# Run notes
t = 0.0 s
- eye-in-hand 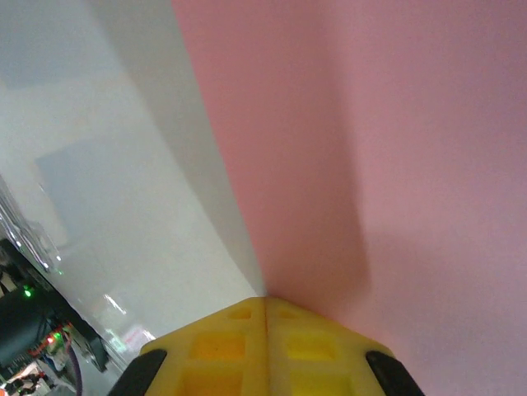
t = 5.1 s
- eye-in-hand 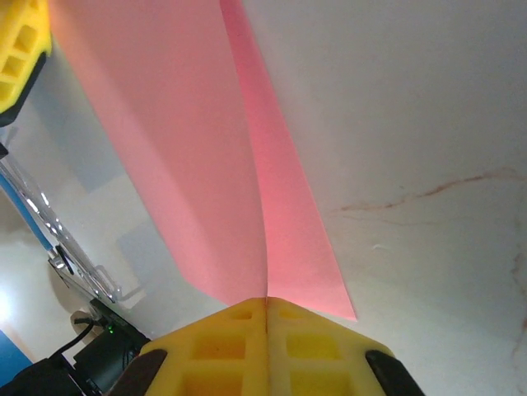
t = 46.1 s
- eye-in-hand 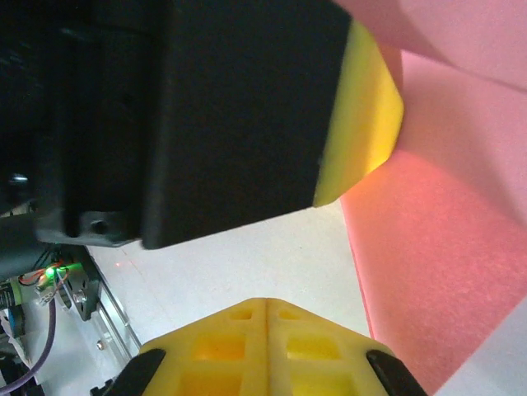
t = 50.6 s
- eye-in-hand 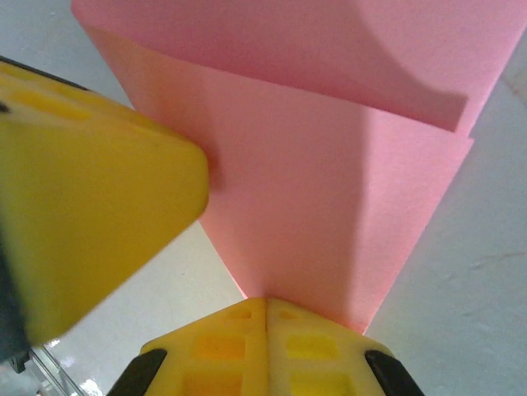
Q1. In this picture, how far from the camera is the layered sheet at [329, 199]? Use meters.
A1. 0.070 metres

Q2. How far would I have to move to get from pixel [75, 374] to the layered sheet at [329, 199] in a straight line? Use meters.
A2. 0.249 metres

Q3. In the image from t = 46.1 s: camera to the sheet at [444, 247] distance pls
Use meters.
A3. 0.087 metres

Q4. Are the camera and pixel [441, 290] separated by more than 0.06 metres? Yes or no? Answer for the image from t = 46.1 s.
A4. Yes

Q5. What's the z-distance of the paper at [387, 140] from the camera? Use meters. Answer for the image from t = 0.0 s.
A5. 0.050 metres

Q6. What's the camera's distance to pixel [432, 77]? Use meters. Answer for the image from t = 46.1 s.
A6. 0.083 metres

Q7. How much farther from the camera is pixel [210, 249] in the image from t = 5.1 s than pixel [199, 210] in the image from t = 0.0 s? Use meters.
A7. 0.049 metres

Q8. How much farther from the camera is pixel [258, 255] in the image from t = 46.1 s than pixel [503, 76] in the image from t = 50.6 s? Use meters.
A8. 0.090 metres

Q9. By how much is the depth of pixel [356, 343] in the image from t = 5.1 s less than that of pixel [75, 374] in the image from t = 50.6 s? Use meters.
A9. 0.162 metres

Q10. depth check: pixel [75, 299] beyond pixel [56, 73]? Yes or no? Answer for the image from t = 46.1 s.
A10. Yes

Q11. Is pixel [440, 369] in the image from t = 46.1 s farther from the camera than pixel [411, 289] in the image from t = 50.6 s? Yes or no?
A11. Yes

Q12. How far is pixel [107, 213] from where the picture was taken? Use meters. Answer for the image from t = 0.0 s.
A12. 0.138 metres

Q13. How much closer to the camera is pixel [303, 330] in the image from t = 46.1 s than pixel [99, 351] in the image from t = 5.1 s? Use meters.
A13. 0.327 metres

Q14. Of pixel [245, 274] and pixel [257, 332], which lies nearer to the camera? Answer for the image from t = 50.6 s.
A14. Pixel [257, 332]

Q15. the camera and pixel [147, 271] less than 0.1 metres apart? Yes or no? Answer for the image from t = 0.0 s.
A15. No

